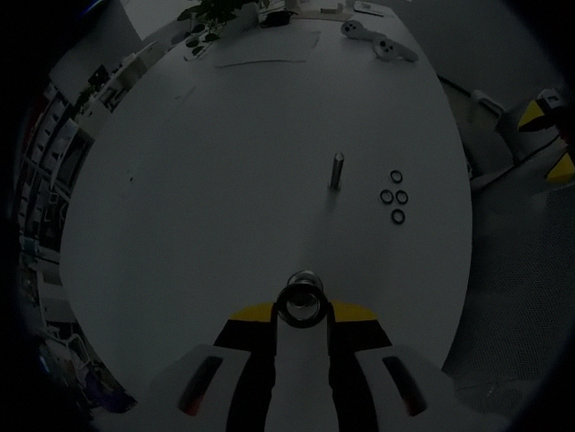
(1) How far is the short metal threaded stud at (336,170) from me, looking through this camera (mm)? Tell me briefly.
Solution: About 178 millimeters from the camera.
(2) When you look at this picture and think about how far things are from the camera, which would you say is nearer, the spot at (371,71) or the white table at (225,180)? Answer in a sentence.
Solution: The white table at (225,180) is closest.
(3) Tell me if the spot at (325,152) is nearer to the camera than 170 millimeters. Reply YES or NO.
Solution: NO
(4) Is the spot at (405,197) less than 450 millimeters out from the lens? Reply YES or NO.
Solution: YES
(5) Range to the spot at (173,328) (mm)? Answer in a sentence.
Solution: It's about 188 millimeters away.
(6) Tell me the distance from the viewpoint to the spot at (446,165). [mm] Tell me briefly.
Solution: Roughly 214 millimeters.
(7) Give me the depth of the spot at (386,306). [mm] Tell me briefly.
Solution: Looks like 177 millimeters.
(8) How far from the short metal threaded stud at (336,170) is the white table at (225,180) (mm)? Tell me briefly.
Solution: Around 146 millimeters, point to point.
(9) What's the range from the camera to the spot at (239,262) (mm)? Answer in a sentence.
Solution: I'd estimate 205 millimeters.
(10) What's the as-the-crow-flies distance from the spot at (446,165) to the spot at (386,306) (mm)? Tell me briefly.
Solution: 220 millimeters
